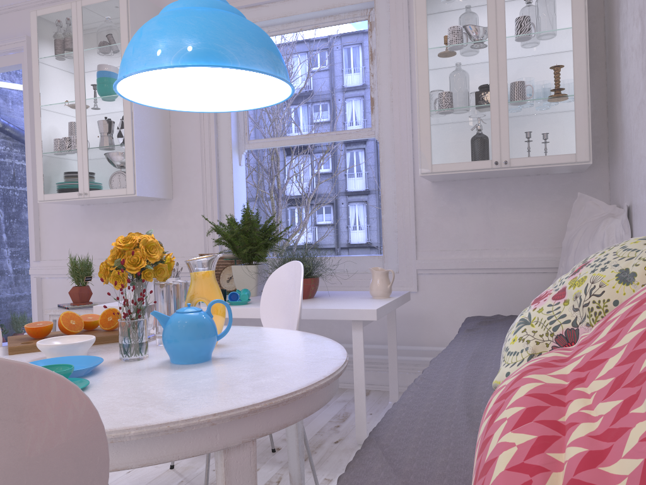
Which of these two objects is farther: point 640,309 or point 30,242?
point 30,242

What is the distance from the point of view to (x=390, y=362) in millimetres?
3070

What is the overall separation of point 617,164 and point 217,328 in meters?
2.15

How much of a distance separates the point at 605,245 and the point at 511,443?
2.12m

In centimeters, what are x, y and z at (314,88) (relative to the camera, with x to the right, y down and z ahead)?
(-6, -102, 369)

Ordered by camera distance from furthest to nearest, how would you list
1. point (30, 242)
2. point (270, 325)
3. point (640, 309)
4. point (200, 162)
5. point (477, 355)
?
point (30, 242), point (200, 162), point (270, 325), point (477, 355), point (640, 309)

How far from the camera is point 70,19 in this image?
3689mm

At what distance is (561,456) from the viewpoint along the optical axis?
0.63m

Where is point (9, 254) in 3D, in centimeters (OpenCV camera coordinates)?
(-286, 11, 511)

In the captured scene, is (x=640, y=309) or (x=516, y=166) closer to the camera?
(x=640, y=309)

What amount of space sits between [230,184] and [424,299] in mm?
1508

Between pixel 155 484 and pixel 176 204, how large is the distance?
2.14 meters

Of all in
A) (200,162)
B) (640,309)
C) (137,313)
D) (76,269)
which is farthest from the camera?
(200,162)

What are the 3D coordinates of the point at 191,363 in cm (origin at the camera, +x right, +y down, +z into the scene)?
(-33, 30, 139)

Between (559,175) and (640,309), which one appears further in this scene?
(559,175)

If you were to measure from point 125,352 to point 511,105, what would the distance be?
2174 mm

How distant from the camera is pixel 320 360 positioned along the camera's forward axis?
138 cm

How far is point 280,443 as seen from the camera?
2.56 meters

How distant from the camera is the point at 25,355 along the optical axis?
1588mm

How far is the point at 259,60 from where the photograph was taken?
5.31ft

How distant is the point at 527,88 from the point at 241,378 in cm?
218

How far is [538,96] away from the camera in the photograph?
8.93 ft

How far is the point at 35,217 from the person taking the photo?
14.1 ft
